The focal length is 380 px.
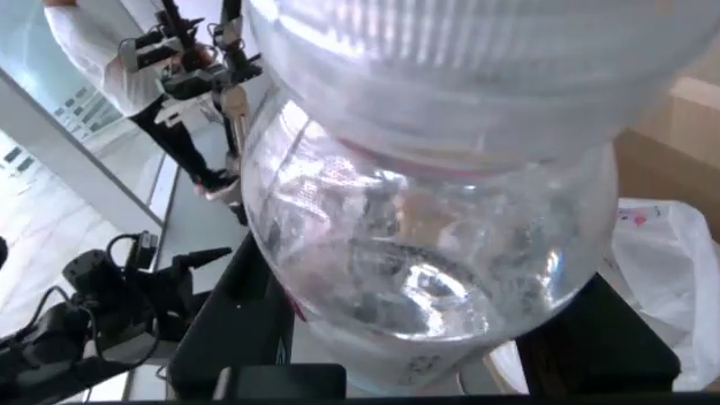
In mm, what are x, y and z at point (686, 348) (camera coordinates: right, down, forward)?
(342, 153, 390)

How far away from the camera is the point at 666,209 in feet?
1.426

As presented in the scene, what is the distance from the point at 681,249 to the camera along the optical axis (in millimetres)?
427

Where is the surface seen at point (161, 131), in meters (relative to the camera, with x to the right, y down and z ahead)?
(-0.947, -0.338, 1.769)

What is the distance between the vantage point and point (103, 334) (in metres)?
0.486

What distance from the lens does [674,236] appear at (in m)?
0.431

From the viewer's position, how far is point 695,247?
1.387 feet

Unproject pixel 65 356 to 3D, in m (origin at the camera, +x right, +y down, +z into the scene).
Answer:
(-0.382, 0.199, 0.477)

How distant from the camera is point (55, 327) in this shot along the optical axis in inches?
18.46

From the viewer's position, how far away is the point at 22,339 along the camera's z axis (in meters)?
0.469

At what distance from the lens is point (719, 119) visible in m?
0.478

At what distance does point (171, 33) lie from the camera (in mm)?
1360

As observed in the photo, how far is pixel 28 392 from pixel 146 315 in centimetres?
17.4
